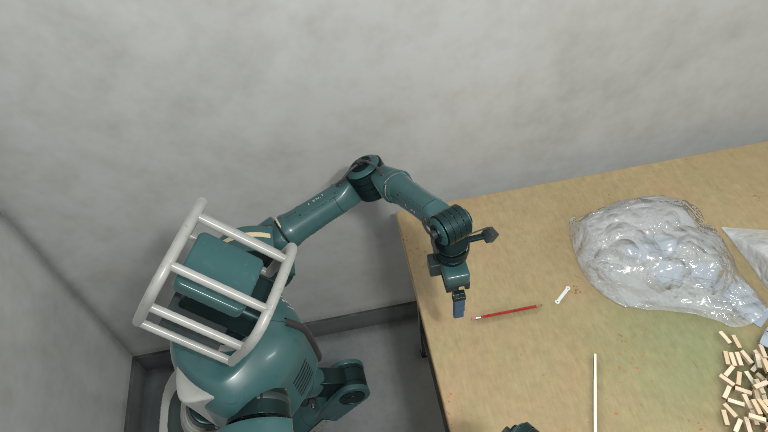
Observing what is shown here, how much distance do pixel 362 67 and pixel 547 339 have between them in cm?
76.0

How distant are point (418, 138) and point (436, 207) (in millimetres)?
514

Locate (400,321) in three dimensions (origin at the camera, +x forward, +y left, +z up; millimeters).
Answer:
(2225, -63, -402)

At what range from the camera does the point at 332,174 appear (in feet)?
5.24

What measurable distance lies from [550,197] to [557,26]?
47.0 cm

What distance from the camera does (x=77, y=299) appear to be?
1.80 meters

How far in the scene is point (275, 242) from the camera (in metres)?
1.25

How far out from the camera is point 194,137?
55.96 inches

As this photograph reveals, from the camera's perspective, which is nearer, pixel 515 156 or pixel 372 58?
pixel 372 58

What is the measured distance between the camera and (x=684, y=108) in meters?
1.64

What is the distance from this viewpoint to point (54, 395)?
157.8 centimetres

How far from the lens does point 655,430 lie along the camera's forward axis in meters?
1.20

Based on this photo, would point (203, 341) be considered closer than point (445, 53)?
Yes

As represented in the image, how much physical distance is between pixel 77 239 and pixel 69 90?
512 millimetres

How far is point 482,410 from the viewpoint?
1254 millimetres

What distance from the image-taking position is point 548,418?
4.040 feet

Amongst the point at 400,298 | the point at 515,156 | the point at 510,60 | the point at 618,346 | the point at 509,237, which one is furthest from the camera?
the point at 400,298

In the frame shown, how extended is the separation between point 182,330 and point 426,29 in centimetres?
81.9

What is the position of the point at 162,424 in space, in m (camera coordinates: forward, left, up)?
(1.294, 0.491, -0.462)

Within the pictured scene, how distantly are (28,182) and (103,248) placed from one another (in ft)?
0.96

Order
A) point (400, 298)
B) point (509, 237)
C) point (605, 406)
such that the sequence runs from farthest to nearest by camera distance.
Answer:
1. point (400, 298)
2. point (509, 237)
3. point (605, 406)

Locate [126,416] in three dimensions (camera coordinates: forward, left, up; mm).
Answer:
(1969, 868, -676)

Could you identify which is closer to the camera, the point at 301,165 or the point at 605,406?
the point at 605,406
